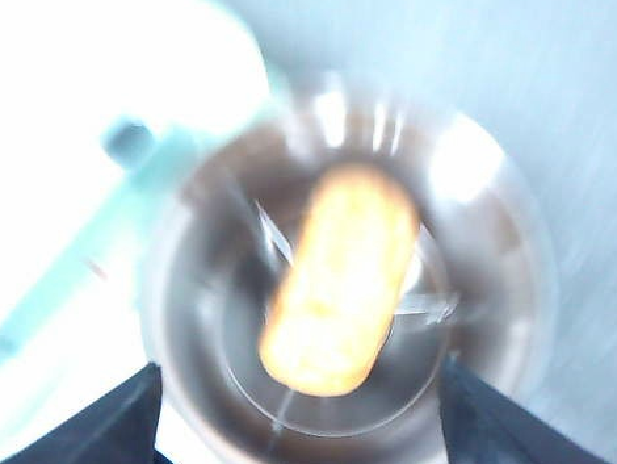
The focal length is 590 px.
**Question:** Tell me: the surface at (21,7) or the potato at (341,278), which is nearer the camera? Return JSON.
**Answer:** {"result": "potato at (341,278)"}

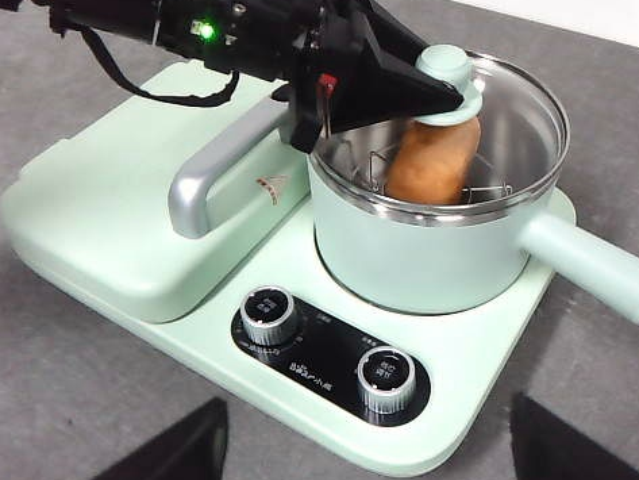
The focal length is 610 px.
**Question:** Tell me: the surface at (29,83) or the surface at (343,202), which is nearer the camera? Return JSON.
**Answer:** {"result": "surface at (343,202)"}

